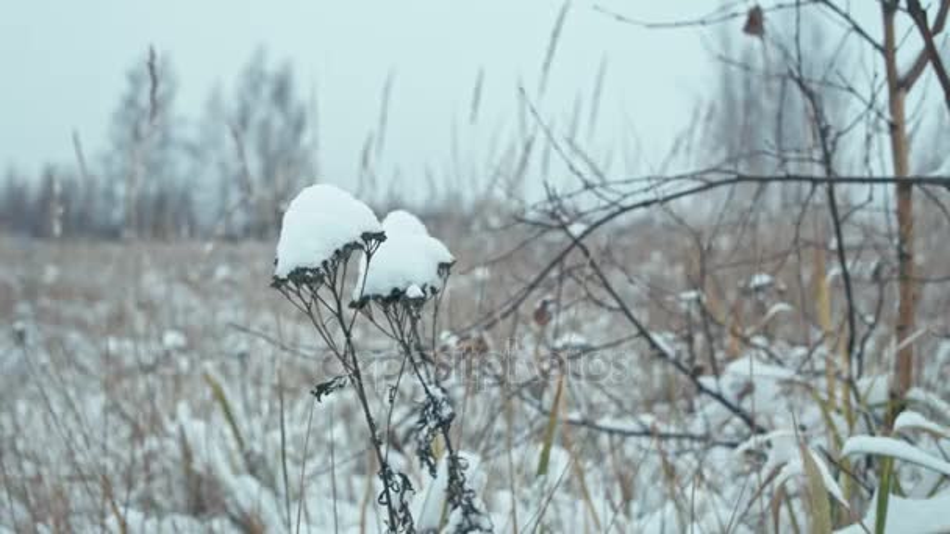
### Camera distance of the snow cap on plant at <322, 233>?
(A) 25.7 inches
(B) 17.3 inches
A

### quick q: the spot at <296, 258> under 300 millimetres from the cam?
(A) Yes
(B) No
B

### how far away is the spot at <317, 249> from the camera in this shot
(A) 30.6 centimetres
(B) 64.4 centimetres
B

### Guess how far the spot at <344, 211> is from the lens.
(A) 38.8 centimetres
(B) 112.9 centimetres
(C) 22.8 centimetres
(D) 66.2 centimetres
D

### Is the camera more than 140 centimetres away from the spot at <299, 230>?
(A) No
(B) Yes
A

